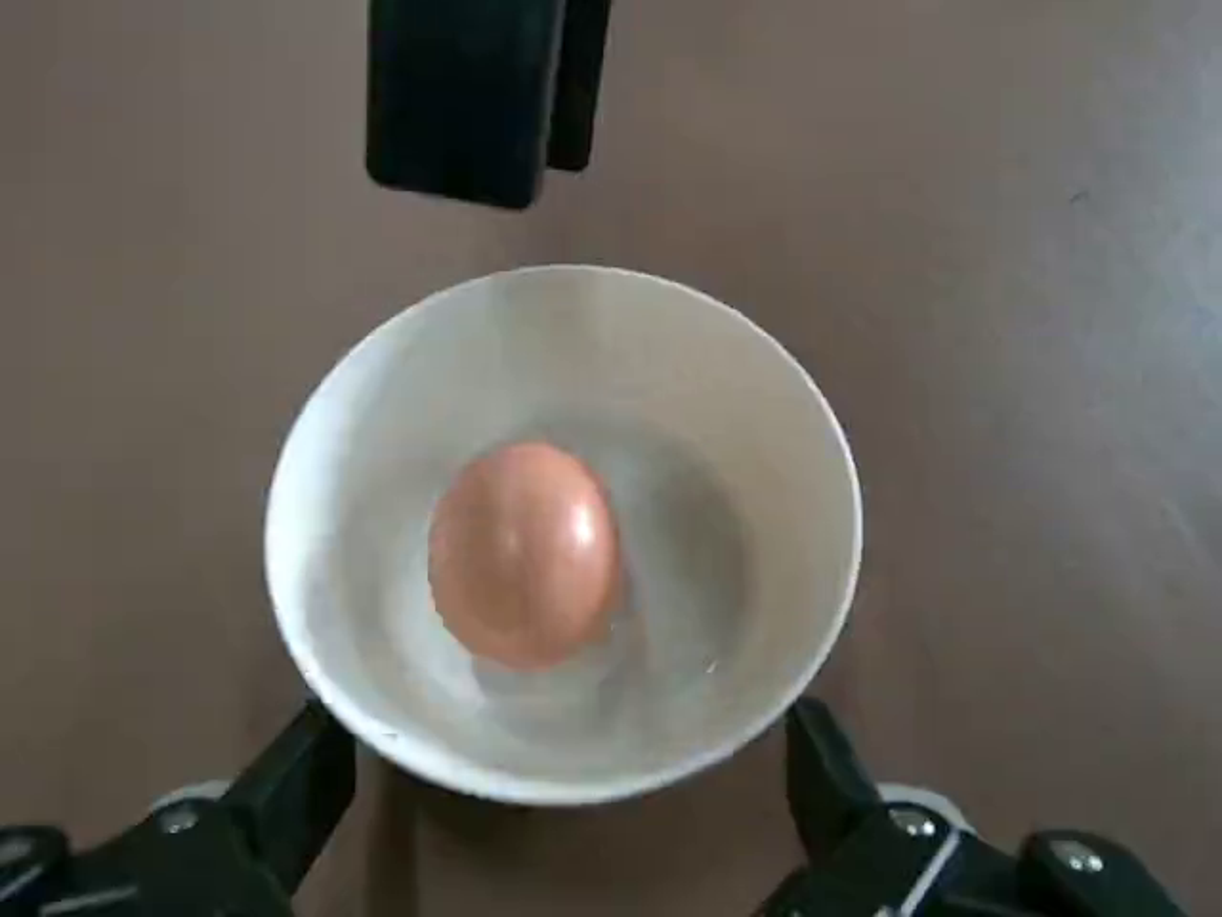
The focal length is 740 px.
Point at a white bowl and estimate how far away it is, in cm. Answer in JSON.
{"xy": [766, 411], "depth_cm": 17.0}
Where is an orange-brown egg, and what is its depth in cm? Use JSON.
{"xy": [524, 556], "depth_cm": 14.9}
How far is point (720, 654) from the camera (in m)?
0.171
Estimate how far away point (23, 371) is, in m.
0.216
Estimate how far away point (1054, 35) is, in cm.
29.8
